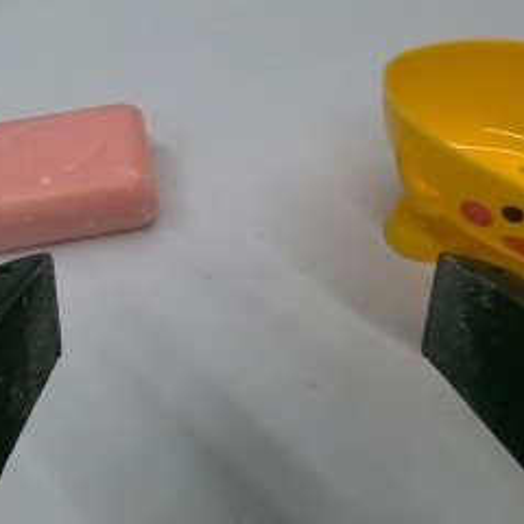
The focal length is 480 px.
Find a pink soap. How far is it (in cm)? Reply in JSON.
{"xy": [53, 180], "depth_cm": 17.5}
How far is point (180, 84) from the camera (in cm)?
25.0
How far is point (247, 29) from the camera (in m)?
0.276
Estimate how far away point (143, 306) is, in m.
0.174
